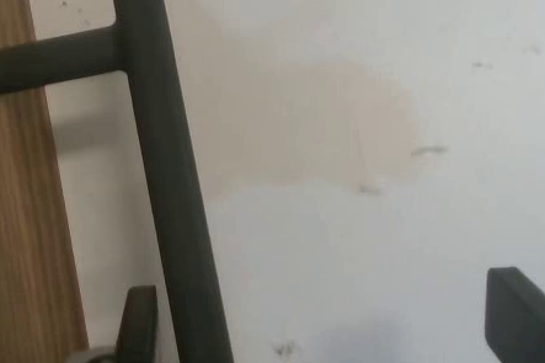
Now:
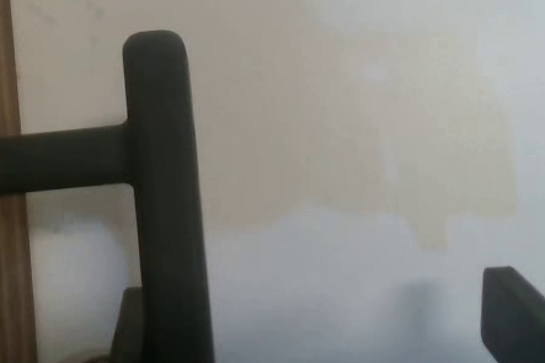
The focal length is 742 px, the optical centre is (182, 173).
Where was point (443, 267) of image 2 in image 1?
out of view
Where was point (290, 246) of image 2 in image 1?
out of view
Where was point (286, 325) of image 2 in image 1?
out of view
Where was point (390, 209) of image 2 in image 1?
out of view
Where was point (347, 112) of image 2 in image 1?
out of view
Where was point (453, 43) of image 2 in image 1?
out of view
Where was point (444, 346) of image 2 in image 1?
out of view
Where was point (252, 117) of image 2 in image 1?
out of view
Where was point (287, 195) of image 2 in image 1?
out of view
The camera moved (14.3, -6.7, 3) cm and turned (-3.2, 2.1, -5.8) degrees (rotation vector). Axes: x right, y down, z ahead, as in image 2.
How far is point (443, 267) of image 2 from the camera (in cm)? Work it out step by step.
Same point in image 1: out of view, so can't triangulate
Depth by eye ≈ 23.0 cm
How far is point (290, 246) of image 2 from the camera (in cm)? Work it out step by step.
Same point in image 1: out of view, so can't triangulate
Depth by eye ≈ 23.4 cm
